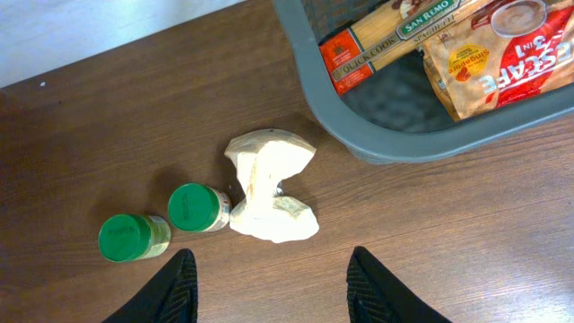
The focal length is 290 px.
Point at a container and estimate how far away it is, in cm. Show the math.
Location: (134, 238)
Edge pixels: (134, 215), (134, 259)
Apparent span = 259 - 215 = 44 px
Real span ≈ 6.1 cm
Distance = focal length * real span / apparent span = 290 * 6.1 / 44 = 40.2 cm
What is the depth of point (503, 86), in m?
0.361
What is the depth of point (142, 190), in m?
0.508
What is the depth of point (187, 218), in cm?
39.4
